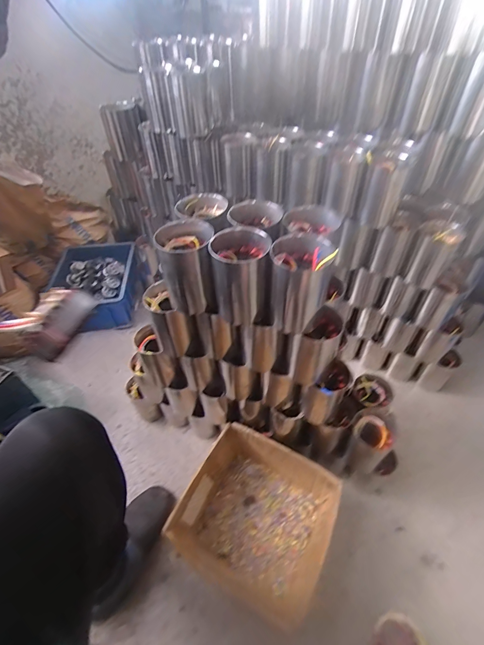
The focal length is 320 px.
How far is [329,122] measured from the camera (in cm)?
92.7

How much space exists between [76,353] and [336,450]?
2.809 ft

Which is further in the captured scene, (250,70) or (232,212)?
(250,70)

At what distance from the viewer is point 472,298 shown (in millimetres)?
1076

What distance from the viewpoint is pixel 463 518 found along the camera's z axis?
2.573 feet

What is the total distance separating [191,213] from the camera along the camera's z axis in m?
0.60

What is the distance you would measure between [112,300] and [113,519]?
789 millimetres

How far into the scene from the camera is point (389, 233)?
76.1 centimetres

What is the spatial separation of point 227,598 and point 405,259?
855mm

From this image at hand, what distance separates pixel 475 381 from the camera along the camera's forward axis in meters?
1.09

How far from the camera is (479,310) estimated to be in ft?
3.55

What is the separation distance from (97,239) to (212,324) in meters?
1.06

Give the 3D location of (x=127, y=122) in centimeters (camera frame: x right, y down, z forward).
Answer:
(-38.2, -66.8, 108.7)

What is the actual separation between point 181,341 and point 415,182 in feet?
2.70

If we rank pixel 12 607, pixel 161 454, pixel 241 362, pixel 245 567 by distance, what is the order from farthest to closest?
pixel 161 454, pixel 245 567, pixel 241 362, pixel 12 607

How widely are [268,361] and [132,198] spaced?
0.99 meters

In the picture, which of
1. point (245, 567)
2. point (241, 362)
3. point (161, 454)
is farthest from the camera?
point (161, 454)

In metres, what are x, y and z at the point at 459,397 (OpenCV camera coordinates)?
(0.747, 0.257, 1.114)

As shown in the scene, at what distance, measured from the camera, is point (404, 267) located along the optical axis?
0.80m

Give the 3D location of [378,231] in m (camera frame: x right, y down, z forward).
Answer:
(0.321, -0.215, 0.765)

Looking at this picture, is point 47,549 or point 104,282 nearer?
point 47,549

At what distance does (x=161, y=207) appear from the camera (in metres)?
1.05

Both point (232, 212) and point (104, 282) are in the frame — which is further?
point (104, 282)
